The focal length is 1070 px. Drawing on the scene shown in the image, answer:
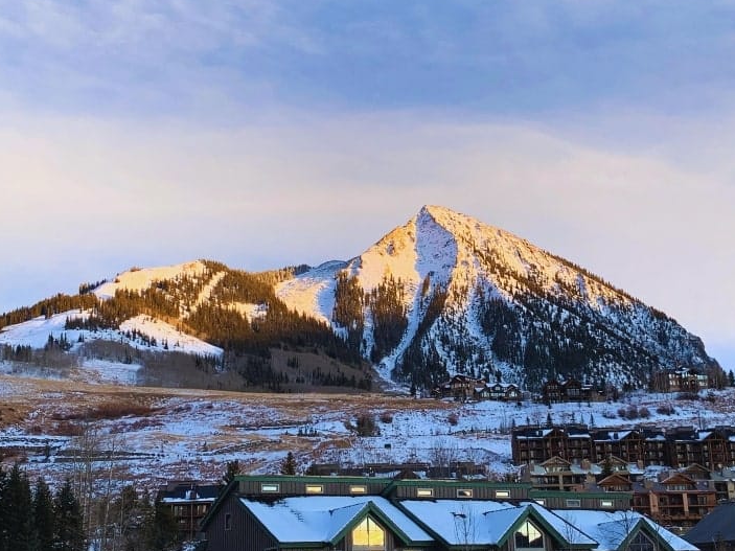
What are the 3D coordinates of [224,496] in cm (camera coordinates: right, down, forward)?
(-667, 1030, 5072)

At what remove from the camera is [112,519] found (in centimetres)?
7653

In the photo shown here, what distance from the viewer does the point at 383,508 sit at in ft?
159

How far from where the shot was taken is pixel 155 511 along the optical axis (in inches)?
2862

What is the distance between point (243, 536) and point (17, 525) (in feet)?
58.9

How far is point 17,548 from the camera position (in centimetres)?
5918

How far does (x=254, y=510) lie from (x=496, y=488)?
1381 centimetres

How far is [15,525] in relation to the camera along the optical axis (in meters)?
59.6

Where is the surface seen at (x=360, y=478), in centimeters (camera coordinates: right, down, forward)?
(-34, 995, 5297)

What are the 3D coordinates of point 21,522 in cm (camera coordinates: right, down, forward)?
(-1886, 1346, 5983)

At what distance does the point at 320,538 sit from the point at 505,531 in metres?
8.68

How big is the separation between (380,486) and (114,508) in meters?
32.8

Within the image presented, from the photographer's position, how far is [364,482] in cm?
5278

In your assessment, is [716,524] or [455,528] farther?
[716,524]

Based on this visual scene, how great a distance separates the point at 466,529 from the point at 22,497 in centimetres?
2653

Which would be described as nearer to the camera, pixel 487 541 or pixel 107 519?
pixel 487 541

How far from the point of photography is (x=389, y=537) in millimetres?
46765

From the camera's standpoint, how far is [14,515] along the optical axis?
196 ft

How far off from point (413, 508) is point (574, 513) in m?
9.52

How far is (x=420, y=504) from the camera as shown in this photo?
51125 mm

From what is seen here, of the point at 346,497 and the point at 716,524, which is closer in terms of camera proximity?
the point at 346,497
